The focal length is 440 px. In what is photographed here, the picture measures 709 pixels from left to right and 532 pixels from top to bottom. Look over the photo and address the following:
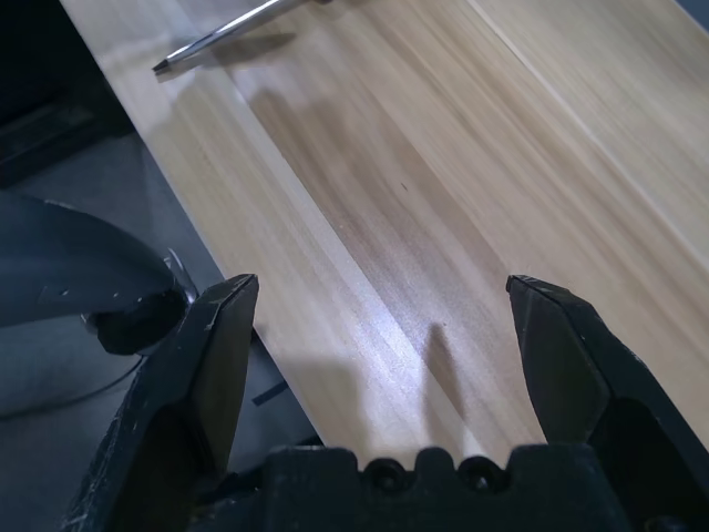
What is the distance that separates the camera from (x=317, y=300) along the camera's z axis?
7.55 inches

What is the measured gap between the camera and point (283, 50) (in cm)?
23.1

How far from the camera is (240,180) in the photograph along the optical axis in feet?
0.684

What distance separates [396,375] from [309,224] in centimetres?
7.7

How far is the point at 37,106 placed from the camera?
872 millimetres

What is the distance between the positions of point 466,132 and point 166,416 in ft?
0.626

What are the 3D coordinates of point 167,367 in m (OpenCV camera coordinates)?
(-0.035, 0.020, 0.083)

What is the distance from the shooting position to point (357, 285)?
0.194 meters

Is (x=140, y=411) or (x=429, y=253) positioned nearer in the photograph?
(x=140, y=411)

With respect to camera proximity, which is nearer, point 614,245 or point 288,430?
point 614,245

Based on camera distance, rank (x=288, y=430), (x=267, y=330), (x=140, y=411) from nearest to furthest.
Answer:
(x=140, y=411) < (x=267, y=330) < (x=288, y=430)

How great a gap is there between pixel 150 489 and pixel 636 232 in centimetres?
21.7

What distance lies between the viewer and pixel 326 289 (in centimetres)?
19.3

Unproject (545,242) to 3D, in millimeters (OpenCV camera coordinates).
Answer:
(89, -9, 201)

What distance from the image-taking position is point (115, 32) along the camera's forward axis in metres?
0.232

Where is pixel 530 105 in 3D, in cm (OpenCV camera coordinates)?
(9.1, -8.0, 22.2)

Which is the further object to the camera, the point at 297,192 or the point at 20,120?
the point at 20,120

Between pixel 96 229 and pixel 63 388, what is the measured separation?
22.89 inches

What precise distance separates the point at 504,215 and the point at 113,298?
0.322 m

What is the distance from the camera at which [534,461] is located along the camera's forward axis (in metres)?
0.061

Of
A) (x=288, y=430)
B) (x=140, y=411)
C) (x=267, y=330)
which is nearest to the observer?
(x=140, y=411)

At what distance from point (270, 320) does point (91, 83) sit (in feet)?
2.465

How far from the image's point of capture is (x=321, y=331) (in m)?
0.188
